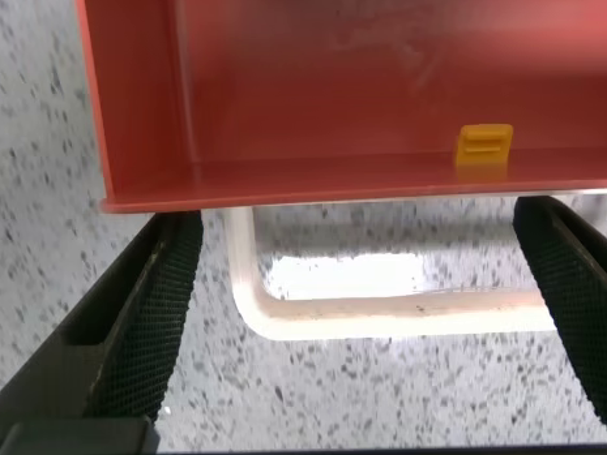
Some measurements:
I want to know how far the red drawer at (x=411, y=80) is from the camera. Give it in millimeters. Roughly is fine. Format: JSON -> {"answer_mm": 155}
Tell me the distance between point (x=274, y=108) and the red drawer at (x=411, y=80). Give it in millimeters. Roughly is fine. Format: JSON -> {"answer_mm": 52}
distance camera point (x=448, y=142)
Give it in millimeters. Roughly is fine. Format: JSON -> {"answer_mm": 158}
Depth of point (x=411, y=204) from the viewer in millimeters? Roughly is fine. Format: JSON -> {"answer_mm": 169}
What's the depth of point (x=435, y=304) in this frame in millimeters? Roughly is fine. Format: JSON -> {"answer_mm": 173}
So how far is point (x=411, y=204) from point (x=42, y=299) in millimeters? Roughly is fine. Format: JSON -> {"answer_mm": 162}
